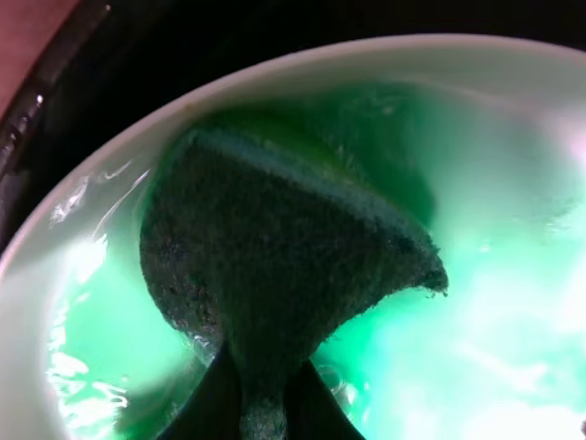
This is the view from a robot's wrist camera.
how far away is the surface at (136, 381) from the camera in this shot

Roughly 11.2 centimetres from the viewpoint.

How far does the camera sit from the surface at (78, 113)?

It's roughly 8.2 centimetres from the lens.

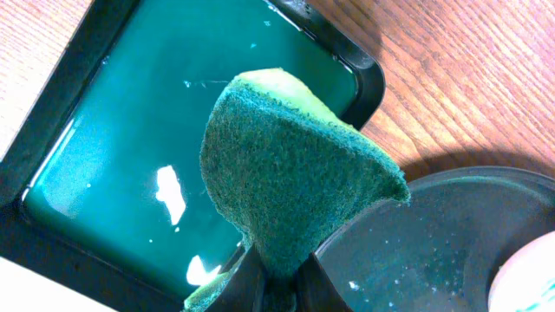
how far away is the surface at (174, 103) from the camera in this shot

Roughly 22.4 centimetres from the viewpoint.

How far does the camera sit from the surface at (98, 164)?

It's roughly 22.9 centimetres from the lens.

